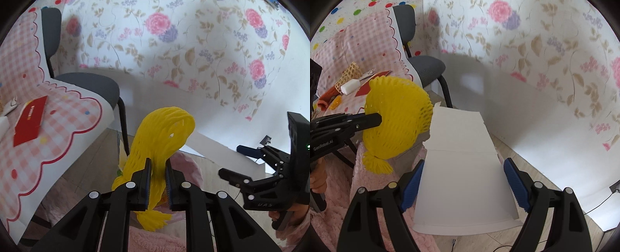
Compute the depth of the cardboard @ column 218, row 151 in camera coordinates. Use a full sentence. The photo places the cardboard @ column 218, row 151 at a depth of 18.8 centimetres.
Check which of the spot at pixel column 188, row 102 and the grey chair @ column 91, row 85 is farther from the camera. Use a full sentence. Of the spot at pixel column 188, row 102 and the grey chair @ column 91, row 85, the more distant from the viewpoint is the spot at pixel column 188, row 102.
Nearer to camera: the spot at pixel column 135, row 181, or the spot at pixel column 74, row 154? Use a full sentence. In the depth comparison of the spot at pixel column 135, row 181 and the spot at pixel column 74, row 154, the closer one is the spot at pixel column 135, row 181.
Checking: how far is the spot at pixel column 74, row 169 from my camera right now? Use a full sentence. The depth of the spot at pixel column 74, row 169 is 52.7 centimetres.
What is the range offset of the spot at pixel column 158, row 85 behind the spot at pixel column 138, row 55? Use a full sentence. In this image, the spot at pixel column 158, row 85 is behind the spot at pixel column 138, row 55 by roughly 8.8 centimetres.
I want to know how far the spot at pixel column 232, row 55 is from the camera. Use a full sentence. The z-distance from the camera to the spot at pixel column 232, row 55 is 35.3 centimetres.
I want to know how far the grey chair @ column 91, row 85 is from the cardboard @ column 218, row 151. Use a full sentence. distance from the grey chair @ column 91, row 85 to the cardboard @ column 218, row 151 is roughly 32.6 centimetres
